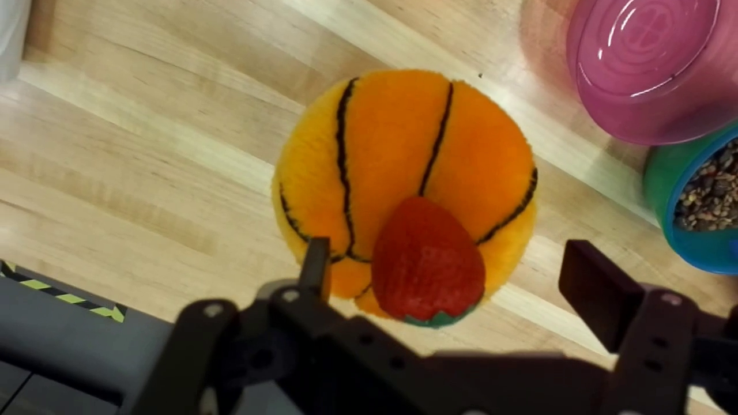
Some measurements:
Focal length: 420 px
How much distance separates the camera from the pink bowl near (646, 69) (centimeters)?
Roughly 27.5 cm.

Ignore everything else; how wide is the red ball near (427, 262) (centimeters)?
Just about 4.1 cm.

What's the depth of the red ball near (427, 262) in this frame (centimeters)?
It's about 14.8 cm away.

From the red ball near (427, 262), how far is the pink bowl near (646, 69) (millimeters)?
231 mm

